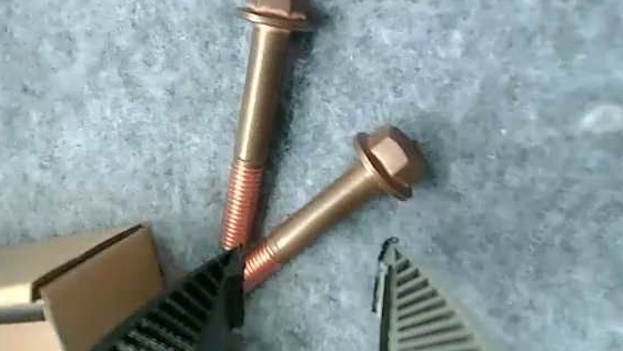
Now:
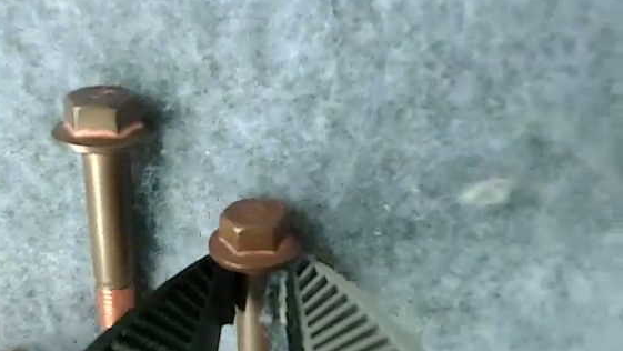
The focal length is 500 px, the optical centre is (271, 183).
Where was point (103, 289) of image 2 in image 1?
[240, 165]
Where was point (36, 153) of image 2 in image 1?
[206, 41]
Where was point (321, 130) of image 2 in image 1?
[455, 48]
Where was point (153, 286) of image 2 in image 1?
[275, 180]
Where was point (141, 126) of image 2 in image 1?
[305, 18]
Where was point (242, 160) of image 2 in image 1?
[379, 68]
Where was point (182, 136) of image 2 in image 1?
[332, 39]
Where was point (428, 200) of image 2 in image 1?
[545, 126]
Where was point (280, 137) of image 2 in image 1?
[417, 49]
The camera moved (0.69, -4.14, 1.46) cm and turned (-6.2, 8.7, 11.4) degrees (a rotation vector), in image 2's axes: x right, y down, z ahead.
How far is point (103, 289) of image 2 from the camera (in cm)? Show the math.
Same point in image 1: (240, 165)
Lens distortion: small
Without the rotation = (240, 165) rotated by (6.2, -8.7, -11.4) degrees = (154, 124)
Shift in y = 124 − 289 = -165 px
Pixels from centre = 124 − 183 = -59 px
Depth = (focal length × move down − pixels from centre × move ahead) / shift = (500 × (-4.14) − (-59) × 1.46) / (-165) = (-2070 − (-86.14)) / (-165) = -1983.86 / (-165) = 12.0 cm
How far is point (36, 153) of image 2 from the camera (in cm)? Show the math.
Same point in image 1: (206, 41)
Lens distortion: small
Without the rotation = (206, 41) rotated by (6.2, -8.7, -11.4) degrees = (88, -1)
Shift in y = -1 − 153 = -154 px
Pixels from centre = -1 − 183 = -184 px
Depth = (focal length × move down − pixels from centre × move ahead) / shift = (500 × (-4.14) − (-184) × 1.46) / (-154) = (-2070 − (-268.64)) / (-154) = -1801.36 / (-154) = 11.7 cm
